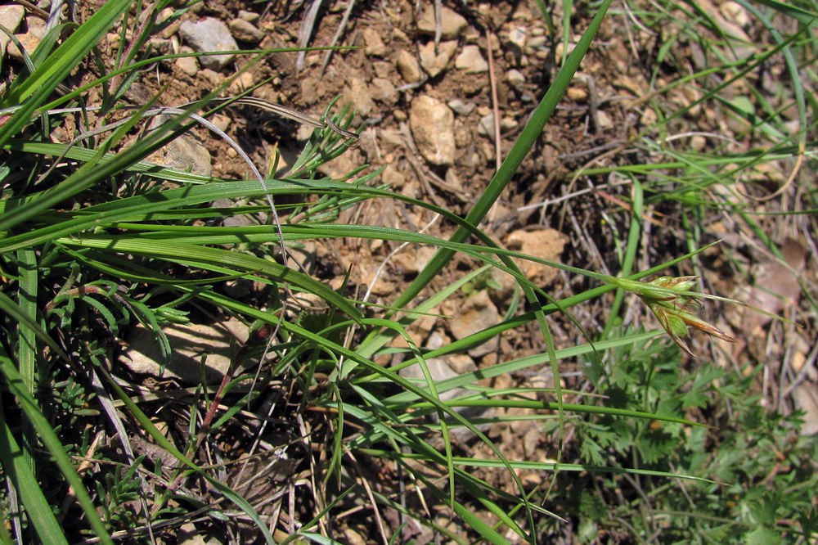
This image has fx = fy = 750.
Query: Estimate the green grass blade at (214, 263)'s real width, not how big it looks in the image. Use centimetres.
Result: 0.4 centimeters.
Query: To grasp the dried flower spike at (675, 306), what opening width is needed (centimetres)?
Result: 1.2 centimeters.
